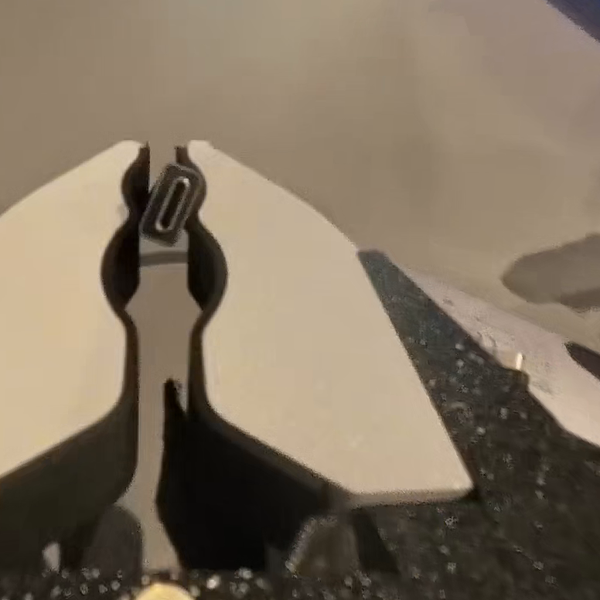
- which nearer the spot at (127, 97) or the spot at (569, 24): spot at (127, 97)
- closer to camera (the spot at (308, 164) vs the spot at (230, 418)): spot at (230, 418)
